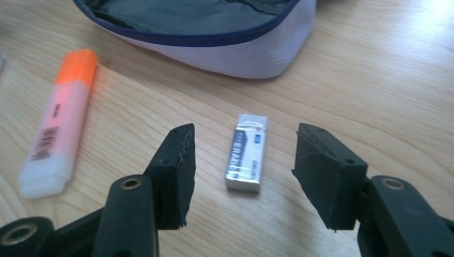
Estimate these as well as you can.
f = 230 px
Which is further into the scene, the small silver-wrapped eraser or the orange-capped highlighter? The orange-capped highlighter
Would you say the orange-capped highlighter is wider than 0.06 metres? No
